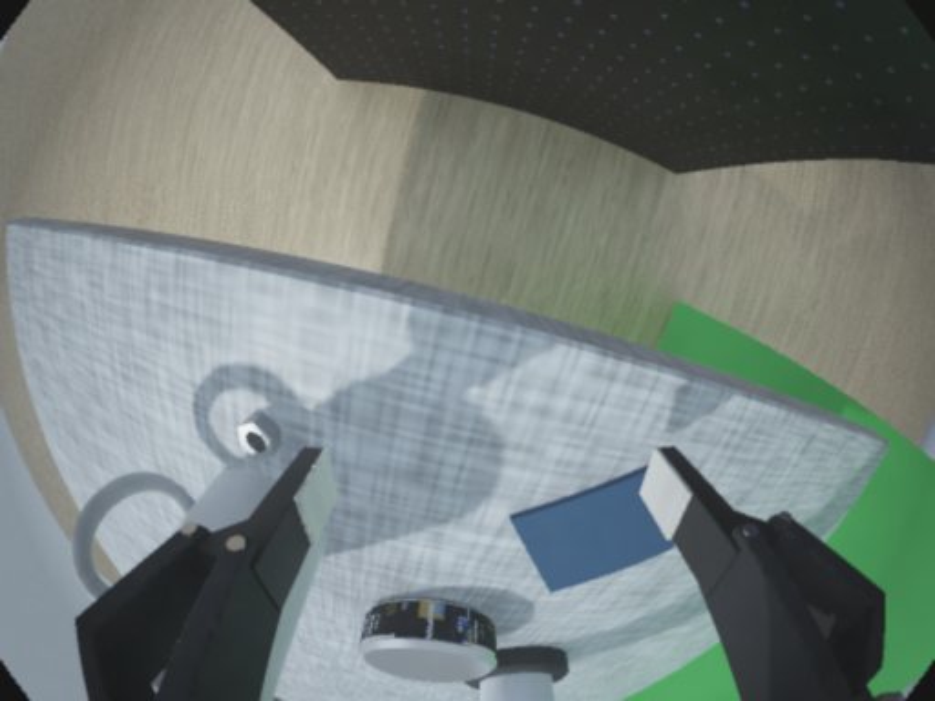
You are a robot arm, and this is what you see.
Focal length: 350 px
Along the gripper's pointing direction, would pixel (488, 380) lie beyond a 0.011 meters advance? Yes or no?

yes

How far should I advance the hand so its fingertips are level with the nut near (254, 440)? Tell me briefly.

Estimated 0.020 meters.

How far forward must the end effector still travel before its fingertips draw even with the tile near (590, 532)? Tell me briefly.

0.021 meters ahead.

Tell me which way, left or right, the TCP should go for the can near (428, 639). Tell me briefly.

Left.

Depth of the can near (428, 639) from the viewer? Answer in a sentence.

It's roughly 0.136 meters from the lens.

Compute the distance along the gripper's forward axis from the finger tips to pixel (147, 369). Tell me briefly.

Estimated 0.023 meters.

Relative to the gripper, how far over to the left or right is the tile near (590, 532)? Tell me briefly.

About 0.048 meters to the right.

